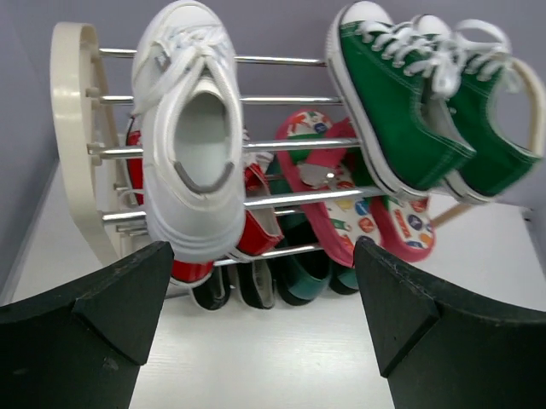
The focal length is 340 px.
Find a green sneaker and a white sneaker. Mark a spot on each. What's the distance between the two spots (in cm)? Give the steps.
Green sneaker: pixel (384, 64), depth ≈ 31.9 cm
White sneaker: pixel (186, 94), depth ≈ 21.0 cm
Difference across the image ≈ 17.4 cm
Depth difference = 31.9 − 21.0 = 10.9 cm
Straight-line distance = √(difference across the image² + depth difference²) = √(17.4² + 10.9²) = 20.5 cm
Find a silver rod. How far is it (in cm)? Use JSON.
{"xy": [120, 152], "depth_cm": 27.0}
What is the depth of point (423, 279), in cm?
9.5
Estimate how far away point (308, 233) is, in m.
0.55
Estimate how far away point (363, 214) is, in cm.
45.5
